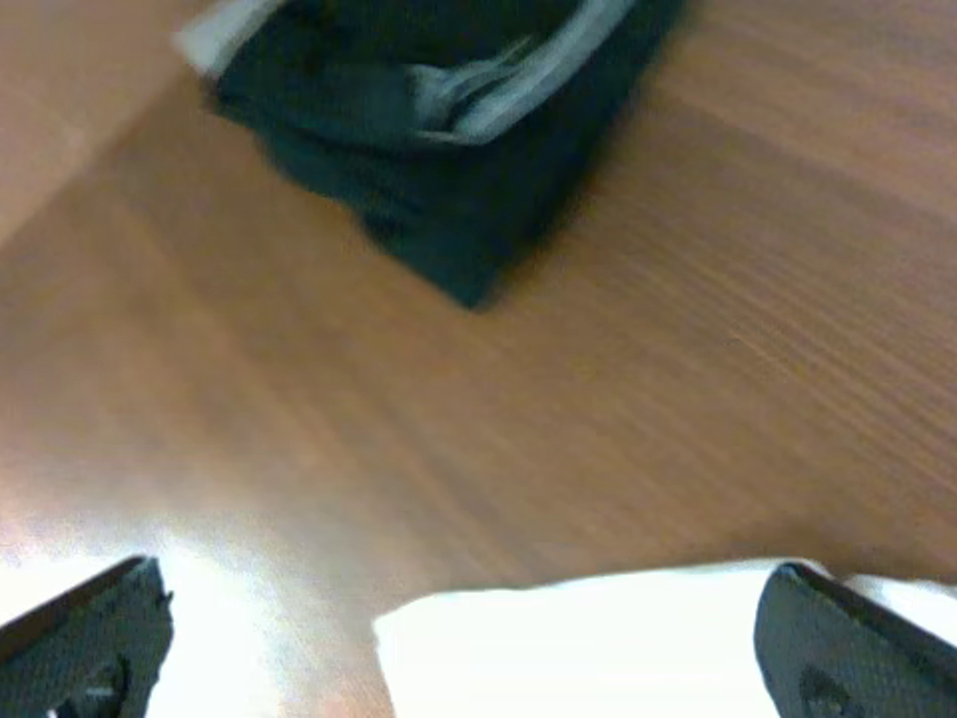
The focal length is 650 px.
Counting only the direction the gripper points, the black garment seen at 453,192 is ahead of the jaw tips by 29.4 centimetres.
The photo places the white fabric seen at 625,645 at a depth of 26.1 centimetres.
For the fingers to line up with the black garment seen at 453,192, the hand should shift 0.7 centimetres left.
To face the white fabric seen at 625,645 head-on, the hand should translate 6.5 centimetres right and 14.3 centimetres down.
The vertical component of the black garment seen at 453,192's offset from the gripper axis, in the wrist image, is 0.5 centimetres up.
